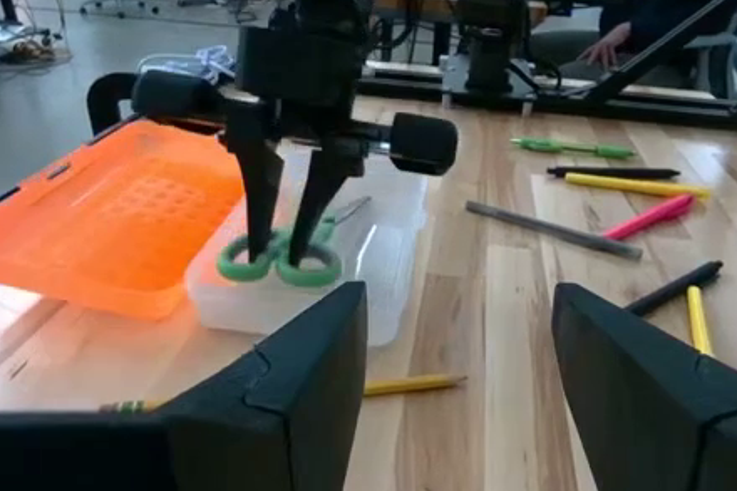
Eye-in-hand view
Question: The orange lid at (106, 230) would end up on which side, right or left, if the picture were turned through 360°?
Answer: left

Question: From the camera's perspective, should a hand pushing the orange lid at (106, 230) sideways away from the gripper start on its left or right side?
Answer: right

